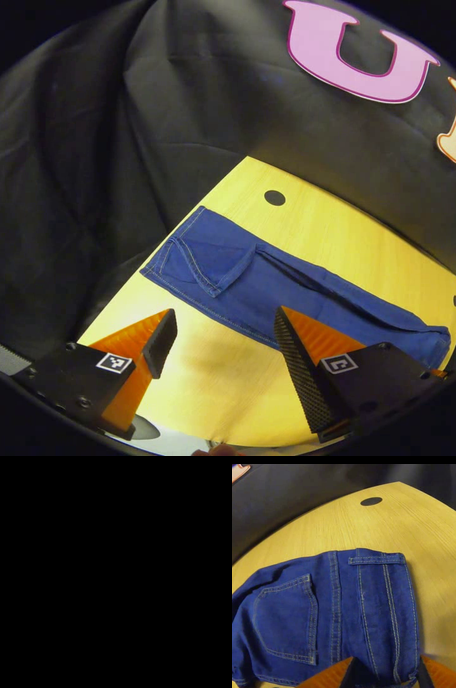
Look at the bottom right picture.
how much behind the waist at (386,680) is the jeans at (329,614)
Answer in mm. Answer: The depth gap between the waist at (386,680) and the farther jeans at (329,614) is 49 millimeters.
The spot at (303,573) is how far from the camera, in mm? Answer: The spot at (303,573) is at a depth of 181 millimeters.
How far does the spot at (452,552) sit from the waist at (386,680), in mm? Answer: Measured point to point, the waist at (386,680) and the spot at (452,552) are 211 millimeters apart.
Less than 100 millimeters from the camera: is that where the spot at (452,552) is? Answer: no
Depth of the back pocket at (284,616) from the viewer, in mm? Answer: From the lens, the back pocket at (284,616) is about 166 millimeters away.
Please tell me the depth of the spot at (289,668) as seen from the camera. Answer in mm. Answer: The estimated depth of the spot at (289,668) from the camera is 135 millimeters.
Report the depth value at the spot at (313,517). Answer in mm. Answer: The camera sees the spot at (313,517) at a depth of 424 millimeters.
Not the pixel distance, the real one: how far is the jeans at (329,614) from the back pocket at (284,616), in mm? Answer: The actual distance between the jeans at (329,614) and the back pocket at (284,616) is close to 59 millimeters.
